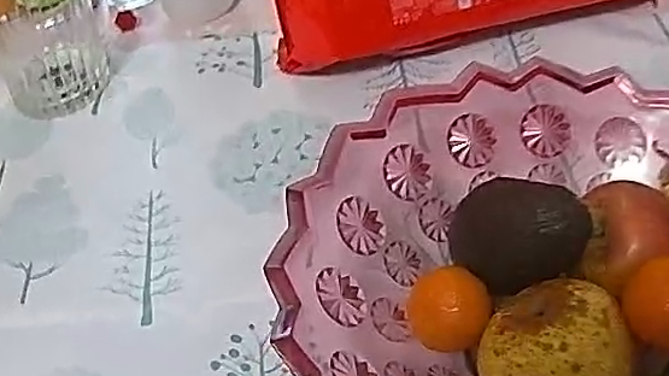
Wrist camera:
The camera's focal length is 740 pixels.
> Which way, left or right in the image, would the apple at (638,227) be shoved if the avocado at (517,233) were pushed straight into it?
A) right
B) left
A
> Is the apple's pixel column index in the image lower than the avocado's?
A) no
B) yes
A
